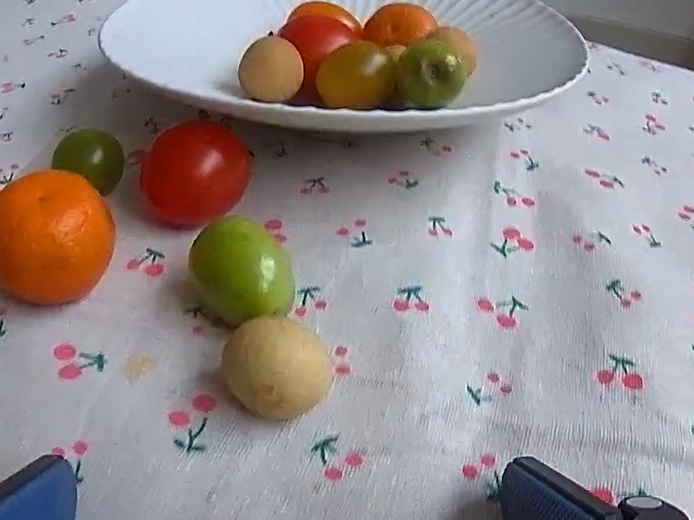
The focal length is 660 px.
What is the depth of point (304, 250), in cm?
21.1
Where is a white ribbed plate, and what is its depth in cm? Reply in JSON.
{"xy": [188, 11], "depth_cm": 29.8}
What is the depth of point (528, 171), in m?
0.252
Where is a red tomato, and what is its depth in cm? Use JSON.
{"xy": [195, 172], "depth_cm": 20.8}
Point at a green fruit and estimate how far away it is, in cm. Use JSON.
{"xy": [242, 270], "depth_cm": 17.5}
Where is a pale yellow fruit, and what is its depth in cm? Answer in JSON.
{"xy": [277, 365], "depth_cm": 15.4}
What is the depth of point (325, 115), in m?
0.189
